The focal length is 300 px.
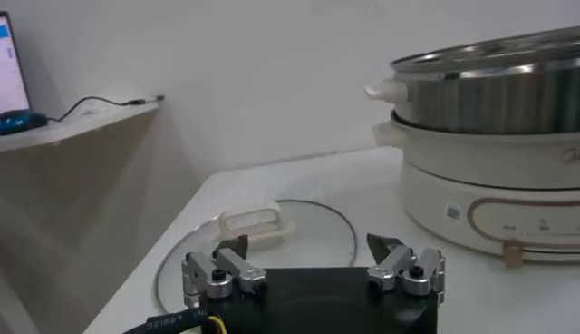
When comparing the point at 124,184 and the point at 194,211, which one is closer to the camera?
the point at 194,211

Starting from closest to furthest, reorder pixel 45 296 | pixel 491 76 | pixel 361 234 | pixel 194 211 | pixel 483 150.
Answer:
pixel 491 76 < pixel 483 150 < pixel 361 234 < pixel 194 211 < pixel 45 296

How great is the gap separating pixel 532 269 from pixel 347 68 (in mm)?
541

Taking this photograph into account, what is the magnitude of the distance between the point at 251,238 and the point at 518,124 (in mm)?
337

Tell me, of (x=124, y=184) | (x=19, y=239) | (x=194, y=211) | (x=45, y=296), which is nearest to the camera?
(x=194, y=211)

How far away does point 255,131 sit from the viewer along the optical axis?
777 millimetres

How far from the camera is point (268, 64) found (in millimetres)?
715

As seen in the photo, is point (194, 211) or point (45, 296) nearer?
point (194, 211)

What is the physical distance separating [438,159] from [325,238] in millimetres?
183

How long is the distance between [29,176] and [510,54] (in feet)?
3.686

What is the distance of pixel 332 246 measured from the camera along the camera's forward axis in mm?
406

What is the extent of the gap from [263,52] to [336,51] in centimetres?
17.2

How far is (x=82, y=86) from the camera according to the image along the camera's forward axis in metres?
0.759

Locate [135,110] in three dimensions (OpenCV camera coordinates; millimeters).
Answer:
(-342, -136, 657)

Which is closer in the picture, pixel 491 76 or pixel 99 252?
pixel 491 76

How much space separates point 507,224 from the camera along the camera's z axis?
0.994 feet

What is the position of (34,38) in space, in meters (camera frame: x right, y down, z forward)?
(-0.624, -0.325, 0.725)

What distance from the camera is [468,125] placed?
0.971 feet

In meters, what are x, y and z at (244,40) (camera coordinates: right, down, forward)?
(-0.108, -0.307, 0.698)

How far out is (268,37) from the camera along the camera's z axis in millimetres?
693

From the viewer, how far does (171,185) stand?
2.770 feet

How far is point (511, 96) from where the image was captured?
26.4 cm

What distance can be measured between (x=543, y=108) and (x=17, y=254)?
134.5cm
